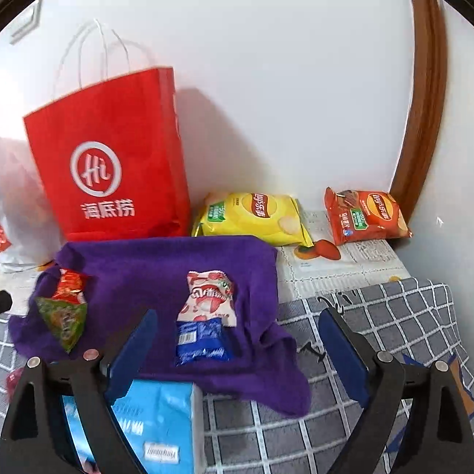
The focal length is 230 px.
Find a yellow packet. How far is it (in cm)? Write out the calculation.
Position in the image: (271, 218)
Edges: (200, 214), (300, 221)
Size in pixels = √((300 - 200)² + (221 - 214)²) = 100 px
Real size ≈ 16.5 cm
Distance from the camera = focal length · real size / size in pixels = 230 · 16.5 / 100 = 38.0 cm
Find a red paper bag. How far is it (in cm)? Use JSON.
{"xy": [107, 143], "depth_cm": 22.6}
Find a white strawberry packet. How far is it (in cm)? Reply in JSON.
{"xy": [210, 298], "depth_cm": 26.1}
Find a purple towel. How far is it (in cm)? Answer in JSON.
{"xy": [133, 274], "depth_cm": 31.1}
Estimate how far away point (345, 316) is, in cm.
25.8
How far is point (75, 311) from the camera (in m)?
0.224
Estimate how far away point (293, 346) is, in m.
0.208
